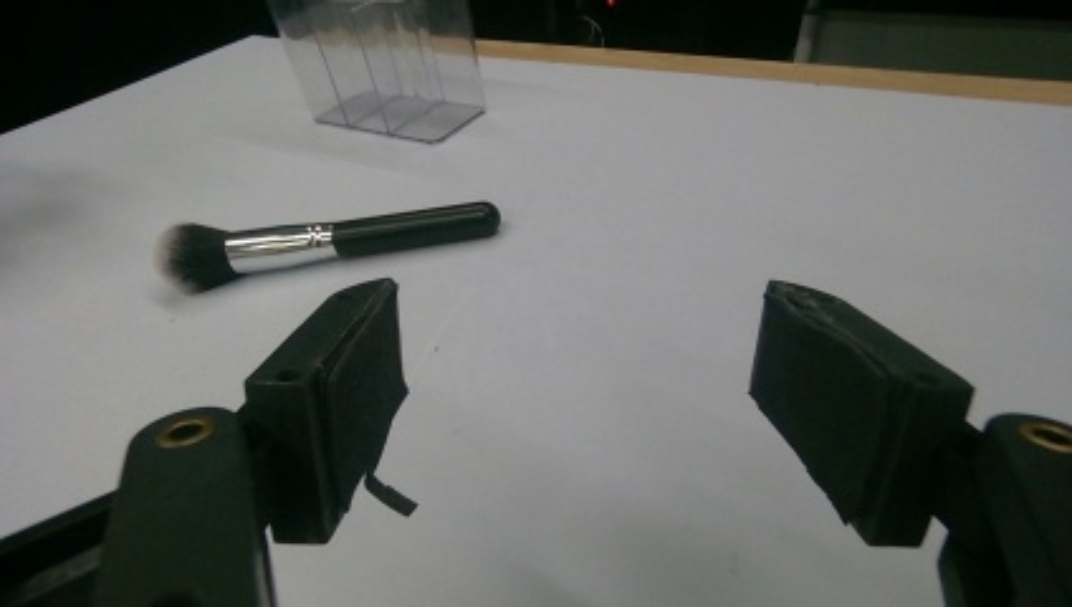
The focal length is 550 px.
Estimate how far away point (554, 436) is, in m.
0.18
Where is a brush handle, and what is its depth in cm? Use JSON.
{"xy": [463, 221], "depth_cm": 26.2}
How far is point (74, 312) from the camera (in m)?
0.26
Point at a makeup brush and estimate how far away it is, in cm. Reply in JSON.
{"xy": [206, 256], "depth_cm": 25.6}
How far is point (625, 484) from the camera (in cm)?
16.5
